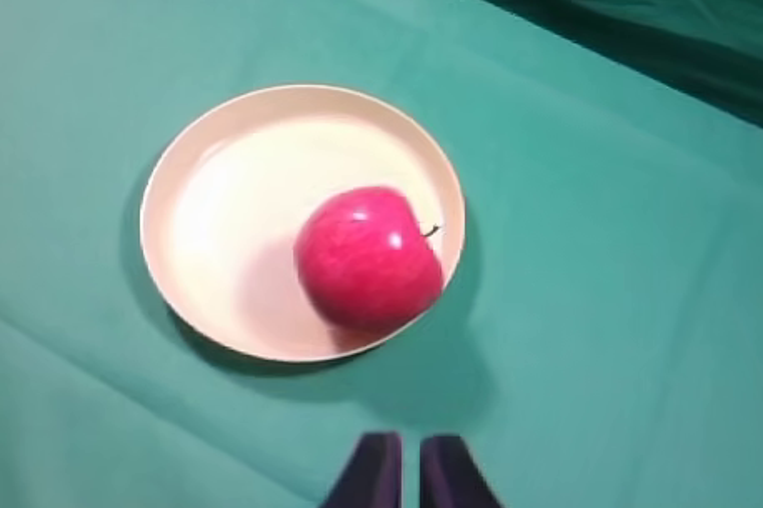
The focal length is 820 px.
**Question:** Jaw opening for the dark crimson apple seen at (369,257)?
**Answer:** 6.8cm, roughly.

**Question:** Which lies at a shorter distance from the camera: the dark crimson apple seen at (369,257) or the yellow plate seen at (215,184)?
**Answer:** That would be the dark crimson apple.

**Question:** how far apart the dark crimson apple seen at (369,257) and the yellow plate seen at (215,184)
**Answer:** Around 14.1cm.

